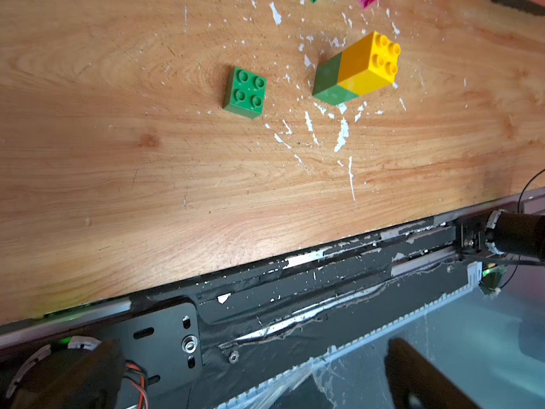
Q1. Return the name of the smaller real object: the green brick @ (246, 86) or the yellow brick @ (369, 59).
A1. green brick

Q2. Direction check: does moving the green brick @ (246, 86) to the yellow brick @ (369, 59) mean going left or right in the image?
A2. right

